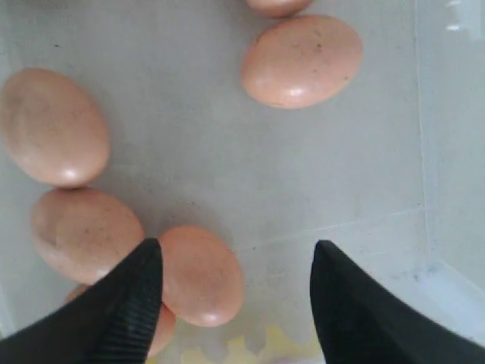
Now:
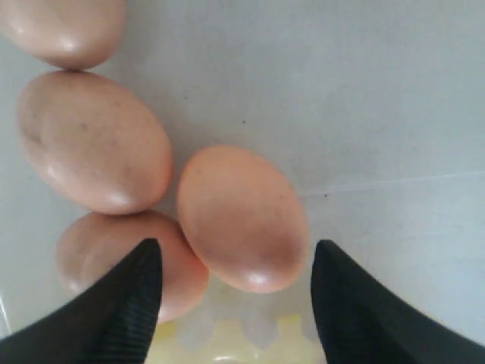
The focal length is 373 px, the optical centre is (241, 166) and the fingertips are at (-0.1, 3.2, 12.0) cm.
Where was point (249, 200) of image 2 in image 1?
[202, 265]
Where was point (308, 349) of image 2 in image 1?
[252, 359]
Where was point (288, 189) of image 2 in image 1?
[227, 252]
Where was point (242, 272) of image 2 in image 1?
[199, 314]
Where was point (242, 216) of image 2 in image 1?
[198, 276]
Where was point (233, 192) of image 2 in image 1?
[191, 260]
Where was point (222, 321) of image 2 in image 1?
[187, 349]
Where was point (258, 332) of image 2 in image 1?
[214, 352]
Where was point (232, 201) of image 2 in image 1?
[191, 267]
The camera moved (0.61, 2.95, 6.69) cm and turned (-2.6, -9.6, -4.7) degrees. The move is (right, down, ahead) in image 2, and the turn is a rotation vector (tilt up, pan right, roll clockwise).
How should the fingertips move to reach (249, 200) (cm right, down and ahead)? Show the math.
Same point in image 1: (202, 265)
Lens distortion: small
Corrected for the turn = (202, 265) rotated by (2.6, 9.6, 4.7) degrees = (258, 246)
Shift in y = 246 - 200 = 46 px
Pixels from centre = 246 - 166 = 80 px
Depth = (focal length * move down - pixels from centre * move ahead) / shift = (373 * 2.95 - 80 * 6.69) / 46 = (1100.35 - 535.2) / 46 = 565.15 / 46 = 12.3 cm
Right of the camera = (x - centre x) * depth / focal length = (249 - 241) * 12.3 / 373 = 0.3 cm
Down from the camera = (y - centre y) * depth / focal length = (200 - 166) * 12.3 / 373 = 1.1 cm
Offset = (right, down, depth) - fingertips = (0.3, 1.1, 12.3) - (-0.1, 3.2, 12.0) = (0.4, -2.1, 0.3) cm
Between the fingers? no
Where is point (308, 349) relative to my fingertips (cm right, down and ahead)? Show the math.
Same point in image 1: (252, 359)
Lens distortion: small, but the parallax is too slight for a reliable depth
Depth by eye ≈ 17.6 cm
Right of the camera = (x - centre x) * depth / focal length = (308 - 241) * 17.6 / 373 = 3.2 cm
Down from the camera = (y - centre y) * depth / focal length = (349 - 166) * 17.6 / 373 = 8.6 cm
Offset = (right, down, depth) - fingertips = (3.2, 8.6, 17.6) - (-0.1, 3.2, 12.0) = (3.3, 5.4, 5.6) cm
Between the fingers? no
